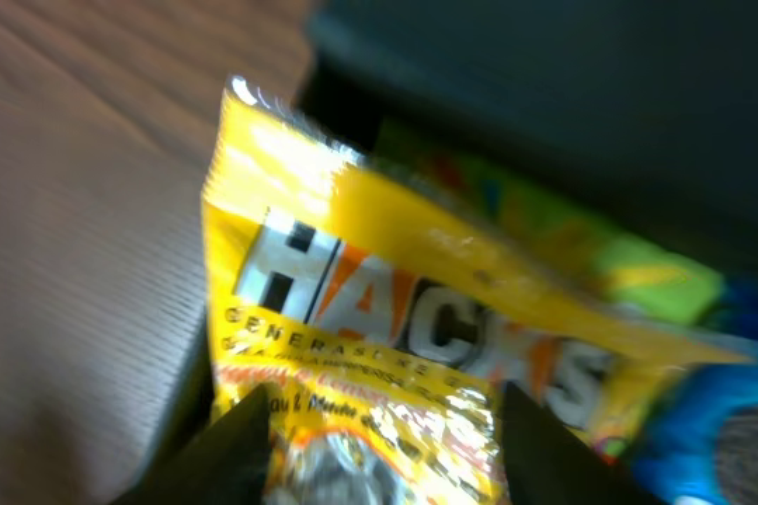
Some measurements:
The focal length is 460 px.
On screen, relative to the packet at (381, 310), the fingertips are lower.
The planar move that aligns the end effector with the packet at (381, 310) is 0.1 centimetres right and 1.8 centimetres up.
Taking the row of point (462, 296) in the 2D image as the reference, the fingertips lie below it.
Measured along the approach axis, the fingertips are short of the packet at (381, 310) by 1.3 centimetres.
